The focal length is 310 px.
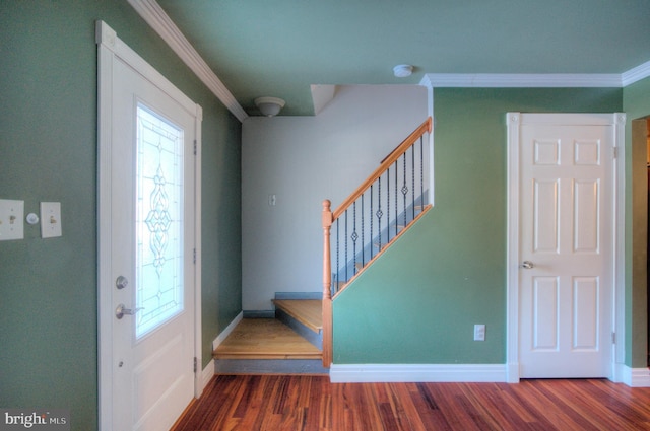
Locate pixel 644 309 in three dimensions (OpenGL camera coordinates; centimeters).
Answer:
(257, -76, -246)

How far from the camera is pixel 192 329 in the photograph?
7.21 ft

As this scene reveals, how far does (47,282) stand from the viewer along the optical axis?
1079 millimetres

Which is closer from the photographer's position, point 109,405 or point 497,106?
point 109,405

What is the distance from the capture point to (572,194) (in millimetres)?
2494

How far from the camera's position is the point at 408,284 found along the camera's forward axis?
253 cm

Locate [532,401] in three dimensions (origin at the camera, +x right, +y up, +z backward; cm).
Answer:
(153, -137, -225)

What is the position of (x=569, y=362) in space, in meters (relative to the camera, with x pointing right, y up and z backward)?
(2.01, -1.21, -2.51)

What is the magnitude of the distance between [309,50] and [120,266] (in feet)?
5.57

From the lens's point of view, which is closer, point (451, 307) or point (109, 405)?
point (109, 405)

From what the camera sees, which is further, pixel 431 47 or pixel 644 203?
pixel 644 203

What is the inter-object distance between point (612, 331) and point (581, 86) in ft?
6.63

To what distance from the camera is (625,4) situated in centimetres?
158

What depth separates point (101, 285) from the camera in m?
1.32

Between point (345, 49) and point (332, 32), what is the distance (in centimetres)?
21

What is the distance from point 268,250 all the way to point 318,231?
62 cm

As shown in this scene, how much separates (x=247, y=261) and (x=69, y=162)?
2.48m

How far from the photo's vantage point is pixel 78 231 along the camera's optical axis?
4.01 ft

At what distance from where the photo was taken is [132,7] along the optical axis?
1.53 m

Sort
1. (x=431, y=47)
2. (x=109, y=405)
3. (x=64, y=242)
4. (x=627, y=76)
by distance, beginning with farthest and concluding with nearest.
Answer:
(x=627, y=76) > (x=431, y=47) > (x=109, y=405) > (x=64, y=242)

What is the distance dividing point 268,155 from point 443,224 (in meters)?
2.06

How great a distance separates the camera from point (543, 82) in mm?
2480

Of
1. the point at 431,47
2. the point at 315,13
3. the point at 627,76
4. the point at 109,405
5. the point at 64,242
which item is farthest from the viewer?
the point at 627,76
